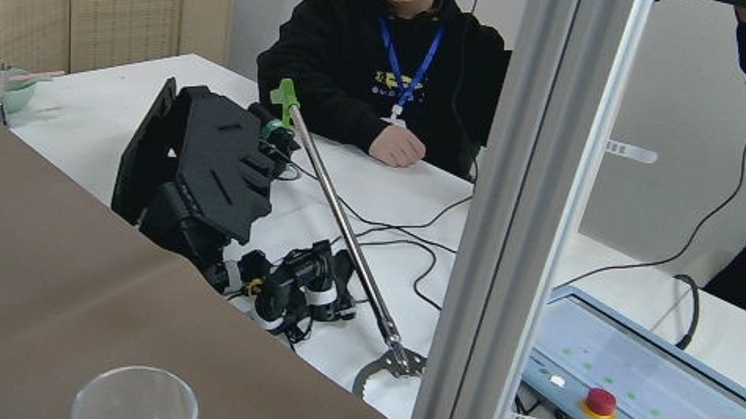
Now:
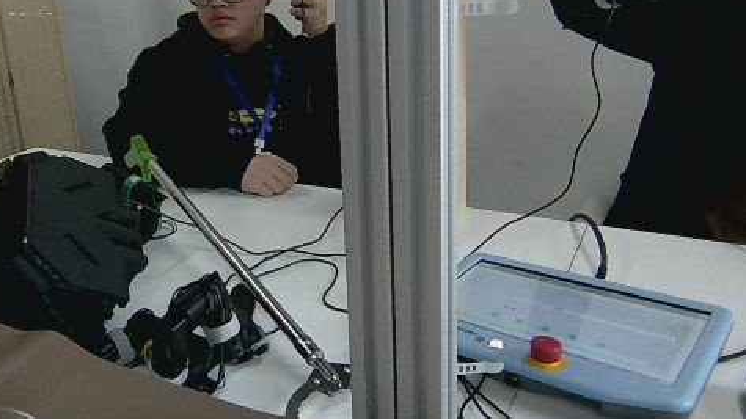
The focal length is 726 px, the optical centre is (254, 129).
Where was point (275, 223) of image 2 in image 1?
[391, 196]
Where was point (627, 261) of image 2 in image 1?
[715, 337]
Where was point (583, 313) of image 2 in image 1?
[649, 376]
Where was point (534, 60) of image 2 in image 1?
[706, 86]
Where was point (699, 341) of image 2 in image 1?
out of view
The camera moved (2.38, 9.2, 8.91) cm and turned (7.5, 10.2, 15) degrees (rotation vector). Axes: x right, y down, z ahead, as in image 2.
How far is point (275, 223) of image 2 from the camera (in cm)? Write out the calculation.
In image 1: (391, 196)
Lens distortion: small
With the camera's turn undone = (391, 196) rotated by (-7.5, -10.2, -15) degrees = (288, 269)
Disparity in y = 269 - 223 = 46 px
Pixels from centre = 269 - 129 = 140 px
Depth = (focal length × move down - pixels from centre × move ahead) / disparity = (726 × 9.2 - 140 × 8.91) / 46 = (6679.2 - 1247.4) / 46 = 5431.8 / 46 = 118.1 cm
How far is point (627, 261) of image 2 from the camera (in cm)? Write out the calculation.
In image 1: (715, 337)
Lens distortion: small
With the camera's turn undone = (715, 337) rotated by (-7.5, -10.2, -15) degrees = (610, 313)
Disparity in y = 313 - 261 = 52 px
Pixels from centre = 313 - 129 = 184 px
Depth = (focal length × move down - pixels from centre × move ahead) / disparity = (726 × 9.2 - 184 × 8.91) / 52 = (6679.2 - 1639.44) / 52 = 5039.76 / 52 = 96.9 cm
